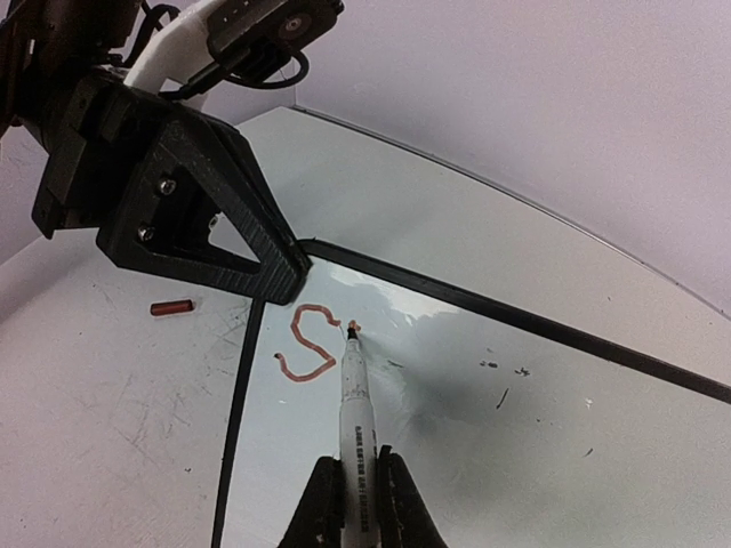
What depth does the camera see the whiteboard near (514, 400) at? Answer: around 11.7 centimeters
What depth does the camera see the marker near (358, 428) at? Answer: around 9.6 centimeters
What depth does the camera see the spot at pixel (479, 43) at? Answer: around 45.1 centimeters
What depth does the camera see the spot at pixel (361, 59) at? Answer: around 59.3 centimeters
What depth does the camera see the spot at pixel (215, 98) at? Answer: around 60.3 centimeters
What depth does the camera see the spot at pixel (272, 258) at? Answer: around 13.3 centimeters
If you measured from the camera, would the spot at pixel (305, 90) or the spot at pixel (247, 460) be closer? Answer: the spot at pixel (247, 460)
